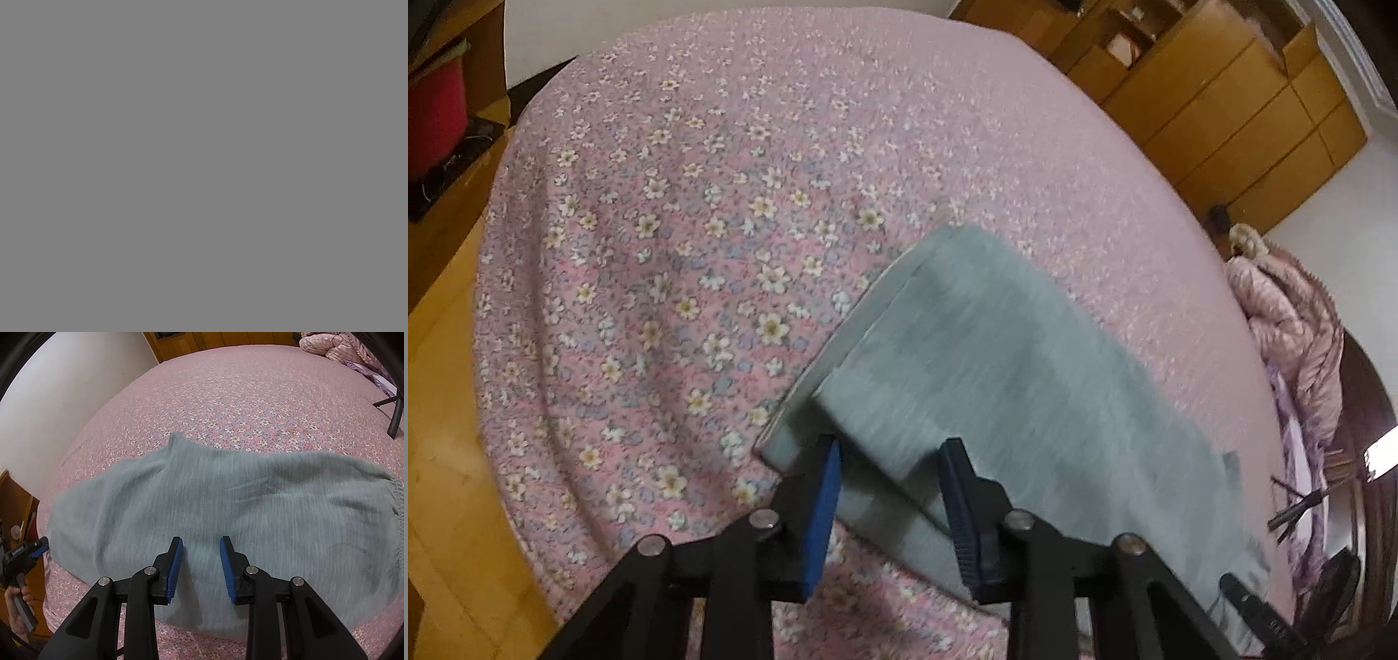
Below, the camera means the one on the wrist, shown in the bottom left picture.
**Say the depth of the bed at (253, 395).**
212 millimeters

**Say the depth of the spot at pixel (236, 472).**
134 millimeters

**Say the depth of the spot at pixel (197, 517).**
131 millimeters

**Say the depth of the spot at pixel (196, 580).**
109 millimeters

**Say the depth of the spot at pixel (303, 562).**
93 millimeters

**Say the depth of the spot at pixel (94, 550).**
147 millimeters

